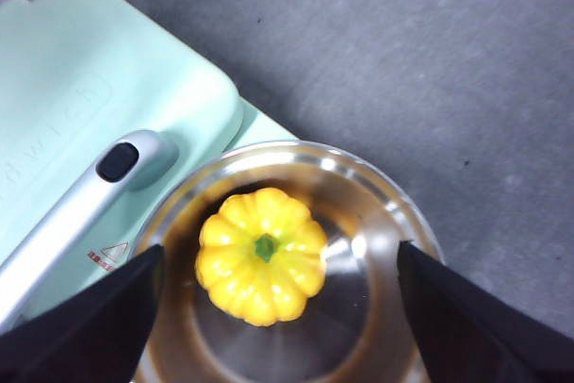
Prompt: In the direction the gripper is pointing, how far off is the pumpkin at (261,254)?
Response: 4 inches

